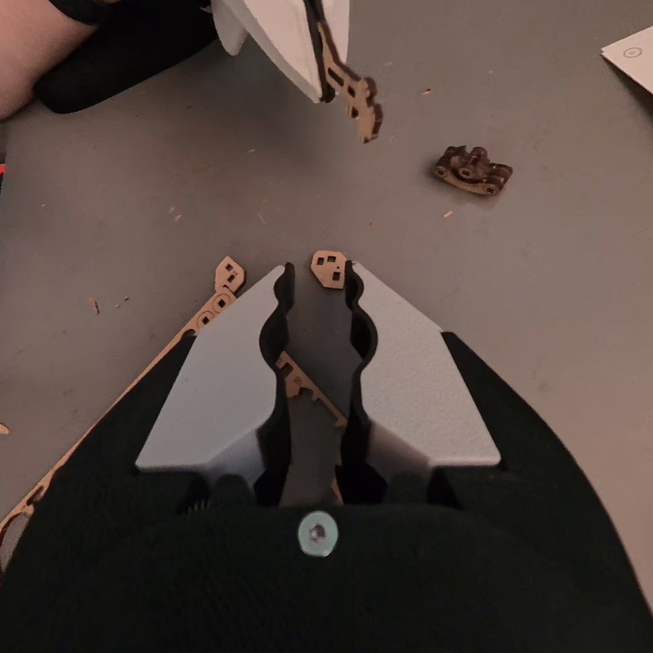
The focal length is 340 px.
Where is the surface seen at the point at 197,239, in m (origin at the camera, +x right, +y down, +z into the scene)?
(-0.076, -0.053, 0.195)

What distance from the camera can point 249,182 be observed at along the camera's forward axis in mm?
194

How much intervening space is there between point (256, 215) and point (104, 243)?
0.352 ft

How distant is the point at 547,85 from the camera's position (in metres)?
0.157

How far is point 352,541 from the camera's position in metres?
0.053

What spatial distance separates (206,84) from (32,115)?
6.74 inches

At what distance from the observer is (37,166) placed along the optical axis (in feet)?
0.828

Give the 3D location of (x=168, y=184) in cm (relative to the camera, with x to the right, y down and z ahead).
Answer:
(-10.2, -9.3, 21.1)

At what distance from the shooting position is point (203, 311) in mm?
177

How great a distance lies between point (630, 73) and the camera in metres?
0.144

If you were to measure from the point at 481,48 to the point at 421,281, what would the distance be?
0.443ft

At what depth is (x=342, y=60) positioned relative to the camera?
0.116m

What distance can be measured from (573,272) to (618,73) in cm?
10.2

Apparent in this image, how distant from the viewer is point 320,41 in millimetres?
109

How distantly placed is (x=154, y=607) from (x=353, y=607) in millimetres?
25

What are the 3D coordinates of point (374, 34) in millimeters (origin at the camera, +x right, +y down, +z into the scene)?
(29, -180, 192)

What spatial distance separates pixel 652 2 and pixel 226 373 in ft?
0.834

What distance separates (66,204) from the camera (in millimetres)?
233
